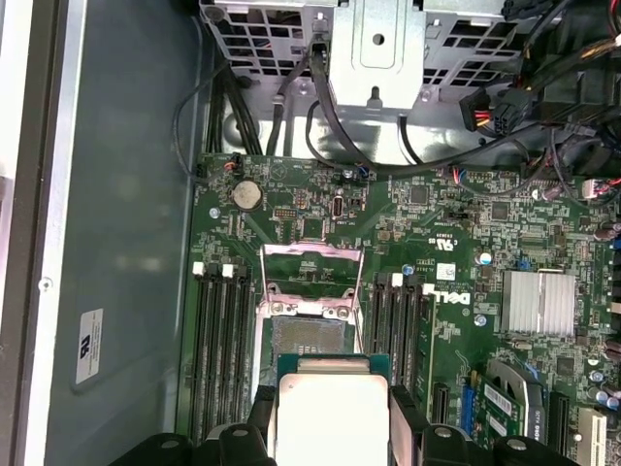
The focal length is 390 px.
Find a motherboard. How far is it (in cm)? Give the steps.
Pixel: (481, 291)
Endpoints: (185, 295), (610, 321)
Apparent span = sqrt((610 - 185)^2 + (321 - 295)^2) = 426 px
True span: about 30.1 cm
Depth = focal length * true span / apparent span = 390 * 30.1 / 426 = 27.6 cm
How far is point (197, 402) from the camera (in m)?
0.272
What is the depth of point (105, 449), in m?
0.188
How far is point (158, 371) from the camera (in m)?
0.247
